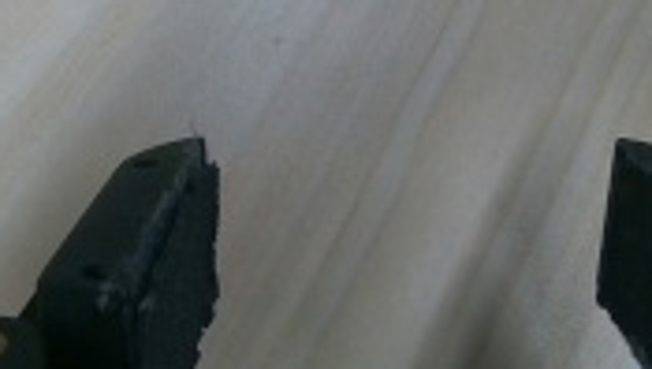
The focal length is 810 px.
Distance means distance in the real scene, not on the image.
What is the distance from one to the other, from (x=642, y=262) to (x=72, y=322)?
0.06m

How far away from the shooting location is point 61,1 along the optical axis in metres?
0.16

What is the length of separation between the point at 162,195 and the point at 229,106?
0.209 feet

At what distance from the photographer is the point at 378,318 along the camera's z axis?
134 mm

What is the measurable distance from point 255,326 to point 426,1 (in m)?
0.07

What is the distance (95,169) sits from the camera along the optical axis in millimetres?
145

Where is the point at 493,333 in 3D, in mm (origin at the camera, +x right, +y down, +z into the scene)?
(27, 24, 132)

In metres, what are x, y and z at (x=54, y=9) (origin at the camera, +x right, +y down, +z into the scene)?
(-0.053, -0.034, 0.157)

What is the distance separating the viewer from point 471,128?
0.14 metres

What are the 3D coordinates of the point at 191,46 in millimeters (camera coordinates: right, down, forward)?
(-25, -26, 152)

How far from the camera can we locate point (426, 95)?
14.6cm

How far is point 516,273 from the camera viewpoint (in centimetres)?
13.5

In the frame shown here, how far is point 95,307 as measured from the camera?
71 mm

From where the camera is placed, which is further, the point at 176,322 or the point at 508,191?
the point at 508,191

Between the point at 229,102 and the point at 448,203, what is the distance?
4.4 cm

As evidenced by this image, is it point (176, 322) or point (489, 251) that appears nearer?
point (176, 322)

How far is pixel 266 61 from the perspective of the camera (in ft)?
0.49

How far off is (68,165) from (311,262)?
0.05 metres

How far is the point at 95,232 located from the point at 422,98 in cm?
8.0

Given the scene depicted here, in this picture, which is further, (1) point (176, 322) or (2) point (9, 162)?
(2) point (9, 162)

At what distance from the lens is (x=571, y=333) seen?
13.1 centimetres
